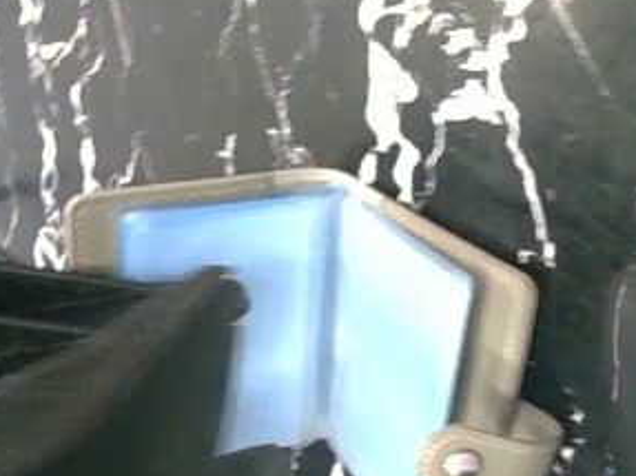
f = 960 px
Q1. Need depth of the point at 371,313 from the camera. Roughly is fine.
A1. roughly 29 cm

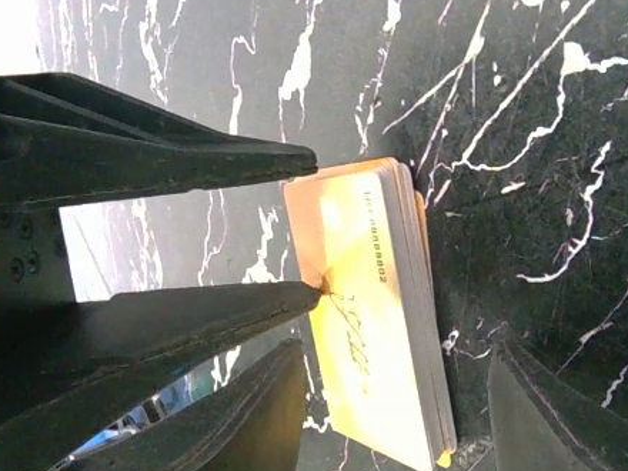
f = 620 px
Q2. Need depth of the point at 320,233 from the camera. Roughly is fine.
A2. roughly 19 cm

